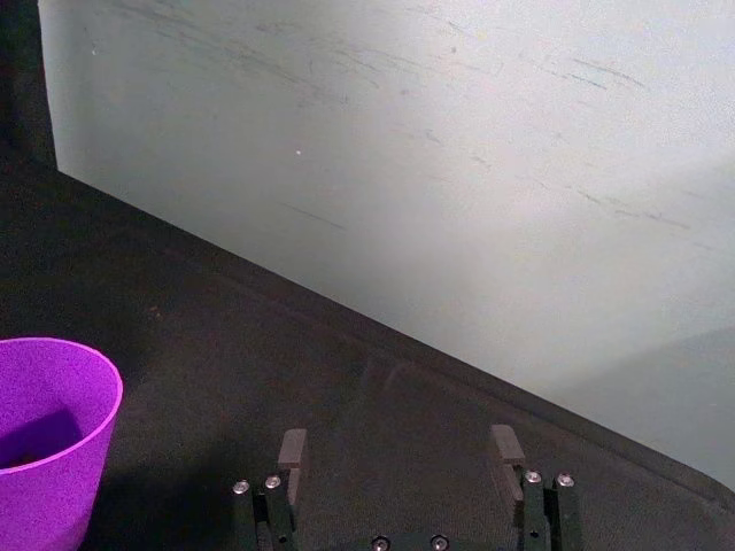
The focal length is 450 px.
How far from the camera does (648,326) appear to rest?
641 mm

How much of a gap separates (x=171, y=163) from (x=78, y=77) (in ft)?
0.746

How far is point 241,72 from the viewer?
0.697 m

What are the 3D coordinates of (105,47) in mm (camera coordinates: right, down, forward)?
(-443, -388, 759)

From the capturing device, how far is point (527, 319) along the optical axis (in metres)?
0.695

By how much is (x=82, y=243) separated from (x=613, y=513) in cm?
47.2

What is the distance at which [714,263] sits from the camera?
584mm

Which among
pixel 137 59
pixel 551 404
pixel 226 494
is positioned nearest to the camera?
pixel 226 494

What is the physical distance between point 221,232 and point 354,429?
0.597m

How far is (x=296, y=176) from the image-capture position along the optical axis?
28.73 inches

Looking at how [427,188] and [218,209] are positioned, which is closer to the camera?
[427,188]

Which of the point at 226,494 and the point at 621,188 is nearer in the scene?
the point at 226,494

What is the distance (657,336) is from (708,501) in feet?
1.154

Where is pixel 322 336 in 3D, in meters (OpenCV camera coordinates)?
(-0.038, 0.052, 0.384)

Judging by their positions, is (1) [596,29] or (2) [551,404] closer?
(2) [551,404]

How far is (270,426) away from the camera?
0.294 meters

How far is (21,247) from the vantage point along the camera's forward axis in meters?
0.367

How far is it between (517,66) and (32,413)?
60.8 cm

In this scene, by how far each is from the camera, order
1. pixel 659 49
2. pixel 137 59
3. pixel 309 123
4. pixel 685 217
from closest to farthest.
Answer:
pixel 659 49 < pixel 685 217 < pixel 309 123 < pixel 137 59

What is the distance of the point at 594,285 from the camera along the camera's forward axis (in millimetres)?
644

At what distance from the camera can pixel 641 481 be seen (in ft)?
1.123

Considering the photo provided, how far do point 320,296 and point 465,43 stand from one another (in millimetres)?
399

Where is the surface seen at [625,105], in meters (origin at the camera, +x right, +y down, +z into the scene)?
(0.320, -0.212, 0.554)
